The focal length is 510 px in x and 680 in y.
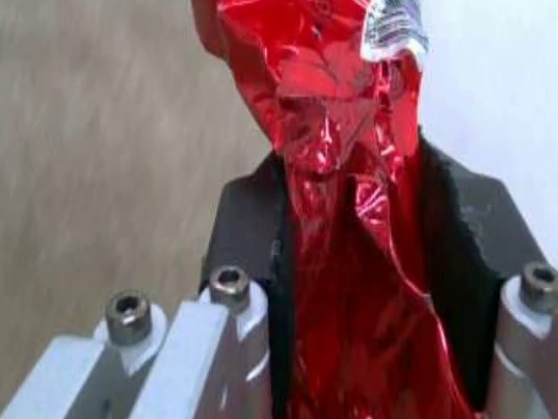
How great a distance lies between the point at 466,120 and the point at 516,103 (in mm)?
54

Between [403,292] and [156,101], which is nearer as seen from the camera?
[403,292]

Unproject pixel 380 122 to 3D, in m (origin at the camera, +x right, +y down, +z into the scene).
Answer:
(0.023, -0.015, 0.111)

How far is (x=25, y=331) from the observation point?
1.225 ft

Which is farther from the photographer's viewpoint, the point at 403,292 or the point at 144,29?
the point at 144,29

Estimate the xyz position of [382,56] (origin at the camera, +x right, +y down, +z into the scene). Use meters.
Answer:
(0.023, -0.026, 0.111)

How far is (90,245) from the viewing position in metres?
0.433

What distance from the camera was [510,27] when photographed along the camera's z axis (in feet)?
1.484

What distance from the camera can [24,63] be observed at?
49.4cm

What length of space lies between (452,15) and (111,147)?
0.353 m

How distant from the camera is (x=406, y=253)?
11.2 cm

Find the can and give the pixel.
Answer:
[319, 67]

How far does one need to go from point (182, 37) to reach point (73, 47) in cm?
14.8

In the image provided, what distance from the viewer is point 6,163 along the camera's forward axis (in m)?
0.431

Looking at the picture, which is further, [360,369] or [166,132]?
[166,132]

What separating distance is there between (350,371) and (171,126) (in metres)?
0.469

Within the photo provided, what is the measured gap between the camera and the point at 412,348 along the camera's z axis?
0.110 m

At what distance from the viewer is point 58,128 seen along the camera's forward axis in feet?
1.564
